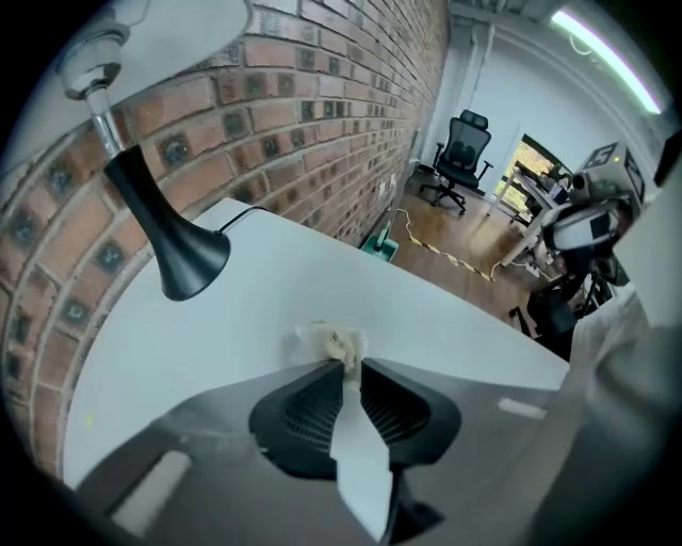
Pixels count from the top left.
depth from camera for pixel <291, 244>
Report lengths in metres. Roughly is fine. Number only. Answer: 0.17
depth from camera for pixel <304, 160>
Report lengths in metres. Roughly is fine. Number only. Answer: 0.34
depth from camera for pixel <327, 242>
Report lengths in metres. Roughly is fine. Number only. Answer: 0.18
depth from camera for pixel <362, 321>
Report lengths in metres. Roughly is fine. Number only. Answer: 0.13
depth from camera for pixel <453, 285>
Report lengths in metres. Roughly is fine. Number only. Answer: 1.11
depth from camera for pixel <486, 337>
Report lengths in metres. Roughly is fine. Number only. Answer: 0.13
